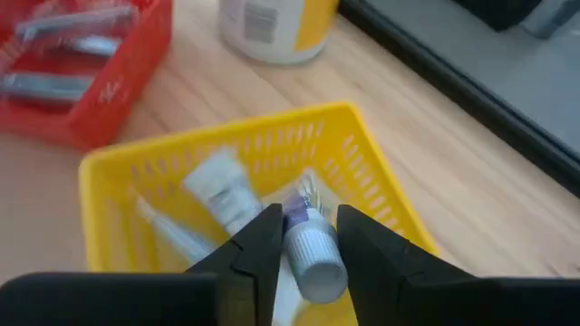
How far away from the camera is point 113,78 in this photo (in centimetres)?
18.0

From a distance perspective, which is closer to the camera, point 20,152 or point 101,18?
point 20,152

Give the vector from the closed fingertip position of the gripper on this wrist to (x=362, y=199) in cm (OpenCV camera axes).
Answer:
(3.6, 0.3, 7.5)

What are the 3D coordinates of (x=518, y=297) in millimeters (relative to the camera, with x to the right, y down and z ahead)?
(27, 16, 34)

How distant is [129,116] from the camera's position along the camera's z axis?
219mm

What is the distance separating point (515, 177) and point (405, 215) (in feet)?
0.55

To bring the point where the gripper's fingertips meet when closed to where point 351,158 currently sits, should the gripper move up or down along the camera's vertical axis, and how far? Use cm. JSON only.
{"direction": "up", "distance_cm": 2.3}

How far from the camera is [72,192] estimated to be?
18.6 cm

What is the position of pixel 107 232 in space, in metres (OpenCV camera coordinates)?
(-0.081, 0.031, 0.132)

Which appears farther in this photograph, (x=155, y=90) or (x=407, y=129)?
(x=407, y=129)

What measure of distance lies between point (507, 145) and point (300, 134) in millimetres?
214

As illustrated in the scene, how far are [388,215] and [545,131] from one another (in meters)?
0.20

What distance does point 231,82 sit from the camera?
0.822 feet

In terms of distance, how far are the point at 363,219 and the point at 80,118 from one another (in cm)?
16.1

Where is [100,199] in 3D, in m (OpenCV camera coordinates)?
(-0.087, 0.016, 0.136)

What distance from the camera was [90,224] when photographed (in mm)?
125

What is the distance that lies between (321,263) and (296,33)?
205mm

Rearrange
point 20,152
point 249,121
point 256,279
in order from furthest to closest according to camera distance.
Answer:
point 20,152 > point 249,121 > point 256,279

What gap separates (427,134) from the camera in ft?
0.85

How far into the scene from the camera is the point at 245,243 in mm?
73

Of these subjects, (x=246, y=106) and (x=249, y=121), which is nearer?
(x=249, y=121)

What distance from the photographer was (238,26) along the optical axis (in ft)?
0.79

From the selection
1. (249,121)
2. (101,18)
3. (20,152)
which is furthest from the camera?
(101,18)

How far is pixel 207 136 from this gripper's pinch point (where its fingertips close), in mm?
80

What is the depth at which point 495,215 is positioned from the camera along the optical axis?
0.23m

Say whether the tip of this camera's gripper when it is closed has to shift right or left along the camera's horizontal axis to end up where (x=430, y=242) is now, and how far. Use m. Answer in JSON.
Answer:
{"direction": "right", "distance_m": 0.062}

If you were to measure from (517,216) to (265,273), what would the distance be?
253 mm
